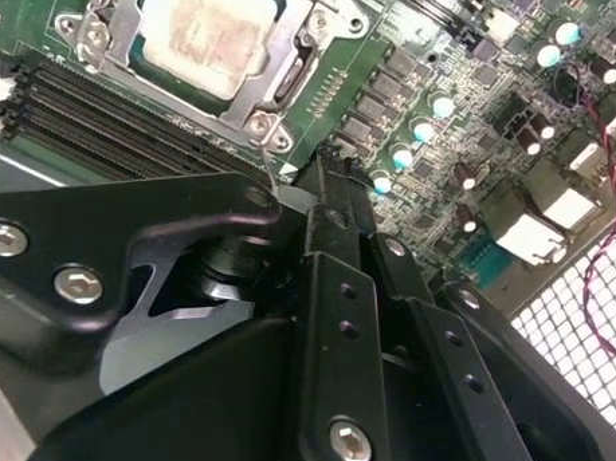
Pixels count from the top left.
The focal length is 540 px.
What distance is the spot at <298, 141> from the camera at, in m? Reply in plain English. The depth of the spot at <298, 141> is 0.222m.
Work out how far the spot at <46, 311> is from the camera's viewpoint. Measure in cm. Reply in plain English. The camera is separated from the spot at <46, 311> by 6.4cm.
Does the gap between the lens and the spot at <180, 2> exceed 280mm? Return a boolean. False
